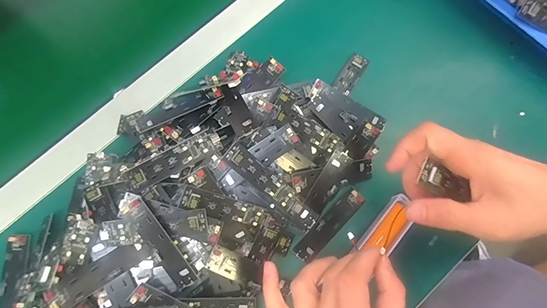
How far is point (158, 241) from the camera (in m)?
0.29
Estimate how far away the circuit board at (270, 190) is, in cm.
32.2
